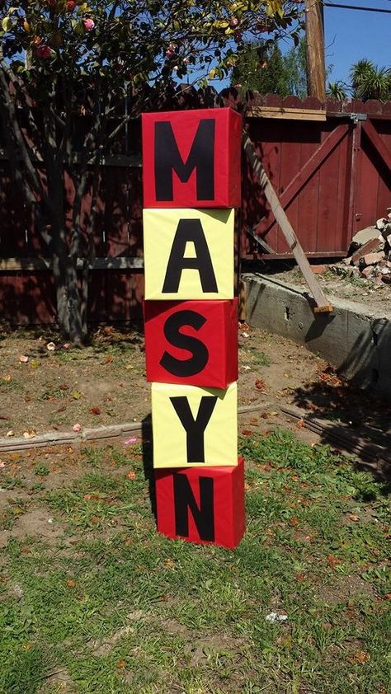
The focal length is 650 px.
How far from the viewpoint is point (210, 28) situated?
6.16 meters

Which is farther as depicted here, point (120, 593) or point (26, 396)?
point (26, 396)

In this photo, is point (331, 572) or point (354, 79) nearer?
point (331, 572)

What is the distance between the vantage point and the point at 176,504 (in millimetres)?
3820

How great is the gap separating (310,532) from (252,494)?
22.7 inches

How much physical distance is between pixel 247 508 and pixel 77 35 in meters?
4.24

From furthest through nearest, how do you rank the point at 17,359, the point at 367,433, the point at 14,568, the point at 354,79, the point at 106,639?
the point at 354,79 → the point at 17,359 → the point at 367,433 → the point at 14,568 → the point at 106,639

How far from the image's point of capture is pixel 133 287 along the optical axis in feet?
26.5

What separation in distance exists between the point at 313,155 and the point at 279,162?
0.49m

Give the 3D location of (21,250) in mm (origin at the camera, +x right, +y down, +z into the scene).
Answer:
(-2058, -1139, 7656)

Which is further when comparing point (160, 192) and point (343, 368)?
point (343, 368)

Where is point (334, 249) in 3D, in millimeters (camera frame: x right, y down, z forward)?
(1930, -1357, 8969)

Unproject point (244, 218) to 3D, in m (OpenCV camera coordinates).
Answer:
(0.64, -1.68, 8.46)

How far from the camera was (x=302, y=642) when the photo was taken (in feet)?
9.73

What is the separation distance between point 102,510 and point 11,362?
8.90 feet

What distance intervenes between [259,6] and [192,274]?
3689mm

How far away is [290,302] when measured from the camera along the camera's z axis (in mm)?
7594

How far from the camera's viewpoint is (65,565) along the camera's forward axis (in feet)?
11.8

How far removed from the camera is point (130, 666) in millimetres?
2824

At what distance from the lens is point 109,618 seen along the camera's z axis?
3137 mm

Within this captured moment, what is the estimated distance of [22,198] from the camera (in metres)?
7.54

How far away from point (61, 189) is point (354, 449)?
4.03 m

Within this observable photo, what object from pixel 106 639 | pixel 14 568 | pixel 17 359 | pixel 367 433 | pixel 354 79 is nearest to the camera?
pixel 106 639
